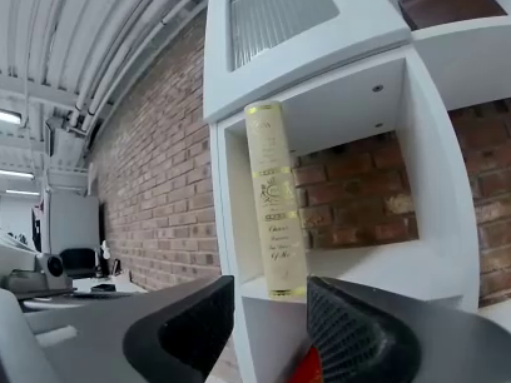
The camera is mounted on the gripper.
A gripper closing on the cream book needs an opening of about 4.3 centimetres.
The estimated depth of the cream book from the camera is 19.8 centimetres.
